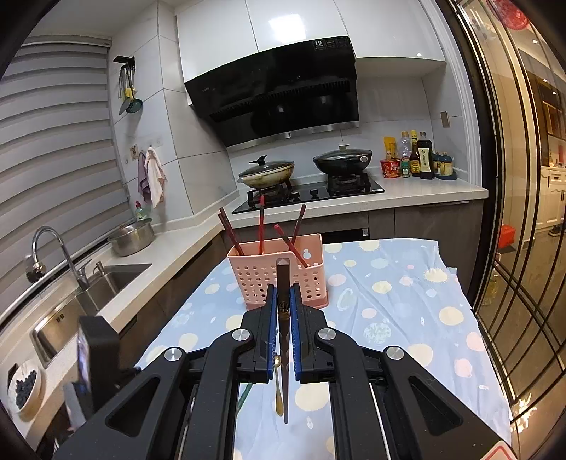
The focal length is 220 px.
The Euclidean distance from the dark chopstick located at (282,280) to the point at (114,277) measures 39.9 inches.
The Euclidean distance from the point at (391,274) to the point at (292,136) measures 43.3 inches.
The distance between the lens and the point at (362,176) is 41.2 inches.
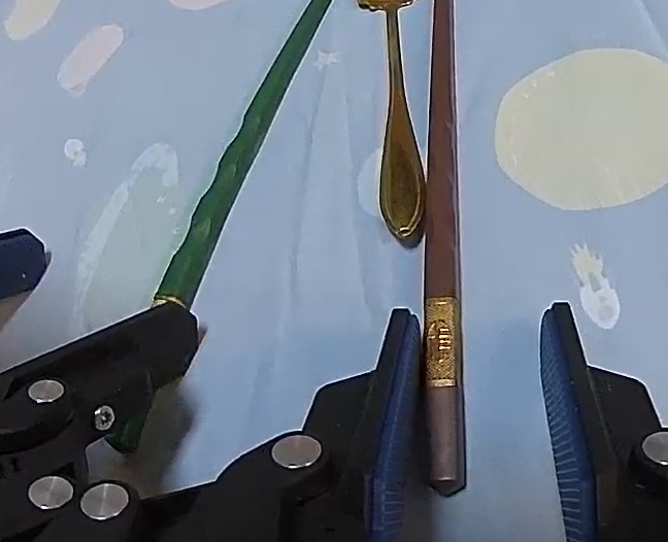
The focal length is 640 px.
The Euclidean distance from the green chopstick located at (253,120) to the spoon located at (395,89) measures 1.7 inches.
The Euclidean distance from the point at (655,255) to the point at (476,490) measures 2.5 inches.
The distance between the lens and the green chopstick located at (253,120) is 7.4 inches.
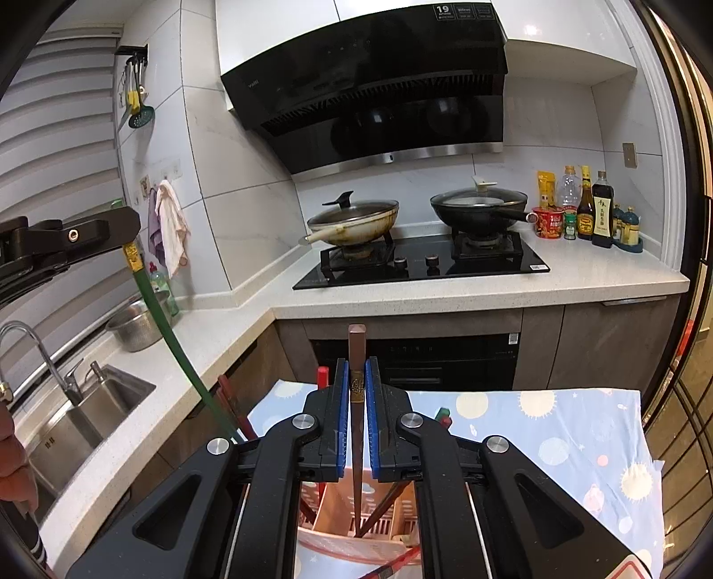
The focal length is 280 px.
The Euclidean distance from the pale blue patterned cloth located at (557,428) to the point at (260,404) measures 20.5 inches.
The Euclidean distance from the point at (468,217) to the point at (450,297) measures 10.6 inches.
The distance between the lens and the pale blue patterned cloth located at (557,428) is 11.6 inches.
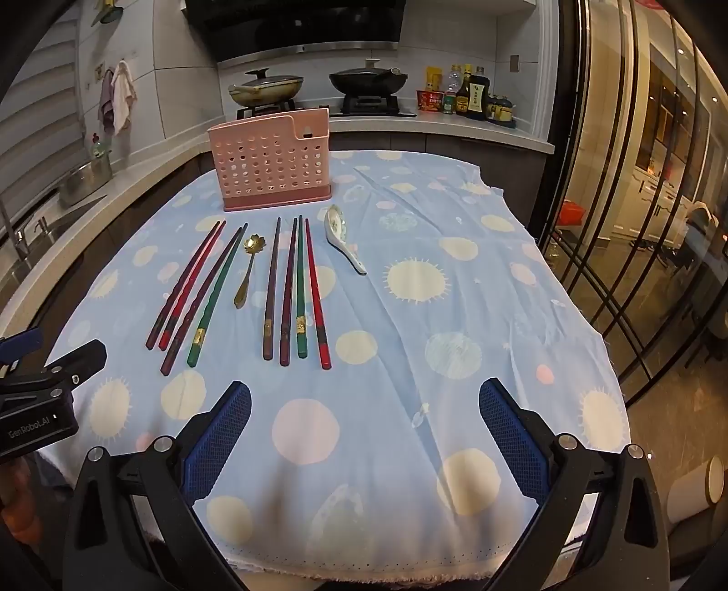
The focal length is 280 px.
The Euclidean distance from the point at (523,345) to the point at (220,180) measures 18.4 inches.
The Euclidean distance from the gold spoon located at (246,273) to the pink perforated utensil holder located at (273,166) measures 7.5 inches.
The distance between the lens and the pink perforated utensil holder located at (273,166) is 14.6 inches.
